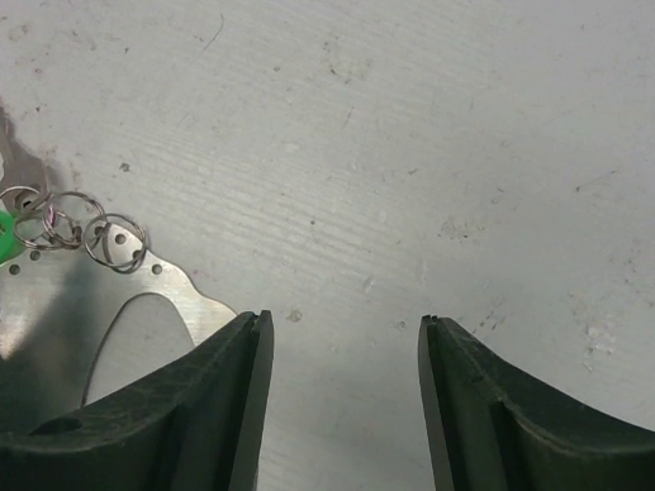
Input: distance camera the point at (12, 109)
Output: 9.3 in
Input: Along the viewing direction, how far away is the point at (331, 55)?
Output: 9.4 in
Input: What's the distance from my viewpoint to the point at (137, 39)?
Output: 9.5 in
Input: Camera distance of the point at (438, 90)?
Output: 9.3 in
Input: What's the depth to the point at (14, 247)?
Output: 9.0 in
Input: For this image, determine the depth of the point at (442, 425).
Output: 4.6 in
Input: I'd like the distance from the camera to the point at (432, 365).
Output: 5.2 in
